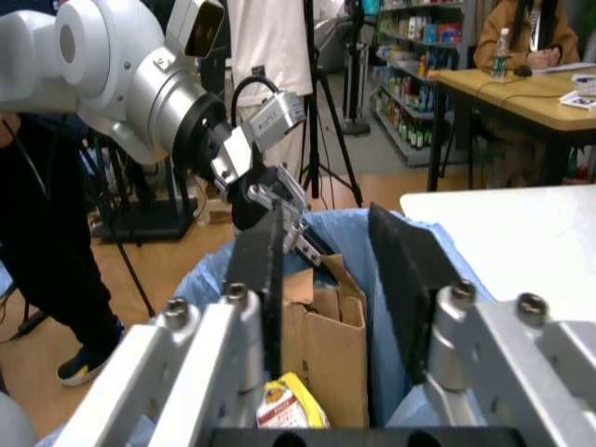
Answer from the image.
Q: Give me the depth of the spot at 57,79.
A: Around 1.0 ft
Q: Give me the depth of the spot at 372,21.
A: Around 14.4 ft
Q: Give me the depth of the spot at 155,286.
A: Around 5.8 ft
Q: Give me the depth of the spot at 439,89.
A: Around 5.9 ft
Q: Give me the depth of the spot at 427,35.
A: Around 8.6 ft
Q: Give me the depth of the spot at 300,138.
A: Around 3.7 ft
